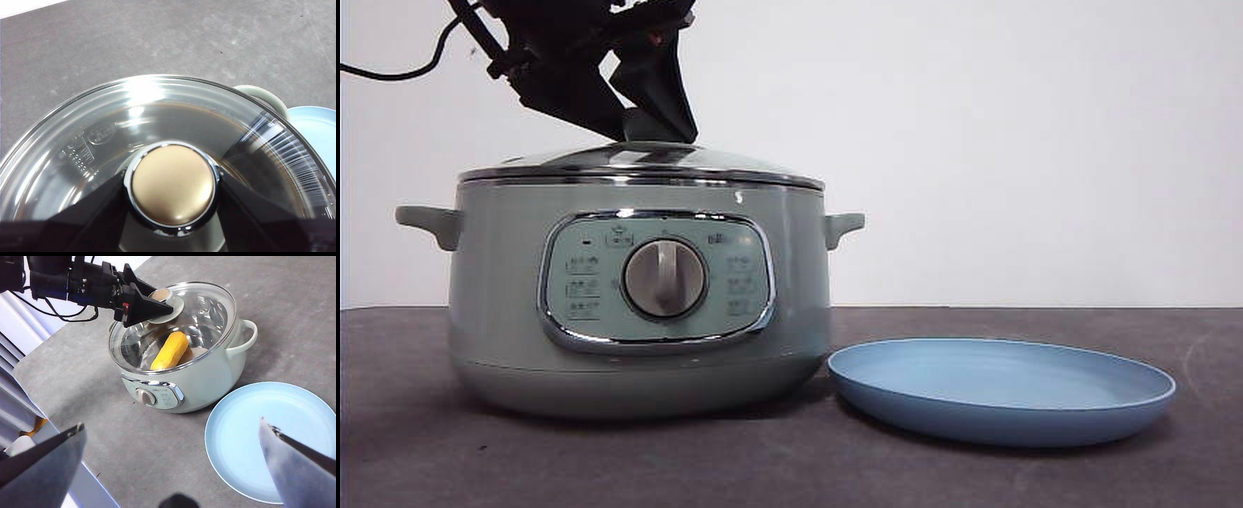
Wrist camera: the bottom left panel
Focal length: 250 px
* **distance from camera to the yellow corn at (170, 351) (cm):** 48.6
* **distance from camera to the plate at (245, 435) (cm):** 41.2
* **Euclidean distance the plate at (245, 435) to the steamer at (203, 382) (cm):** 11.2
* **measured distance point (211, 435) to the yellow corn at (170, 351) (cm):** 17.7
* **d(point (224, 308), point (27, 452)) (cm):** 41.2
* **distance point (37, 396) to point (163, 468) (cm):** 42.6
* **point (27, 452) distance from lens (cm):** 9.5
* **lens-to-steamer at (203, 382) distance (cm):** 40.7
